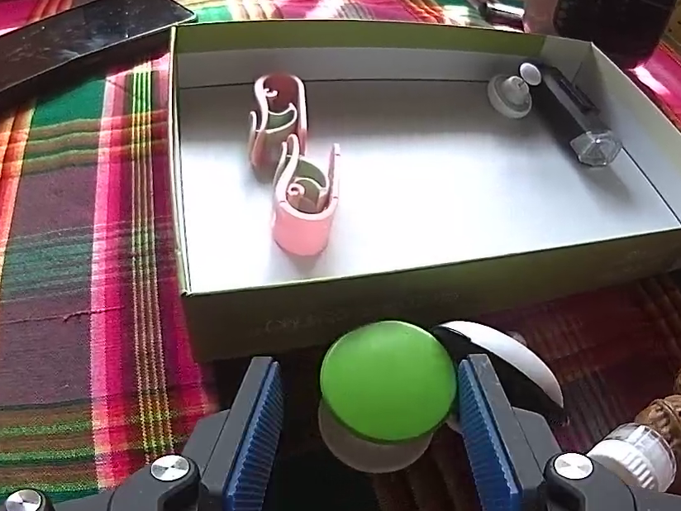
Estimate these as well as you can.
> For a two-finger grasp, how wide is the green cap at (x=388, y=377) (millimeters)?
30
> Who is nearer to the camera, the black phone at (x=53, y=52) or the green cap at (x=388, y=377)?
green cap
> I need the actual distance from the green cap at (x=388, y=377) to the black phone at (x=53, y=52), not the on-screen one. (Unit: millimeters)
240
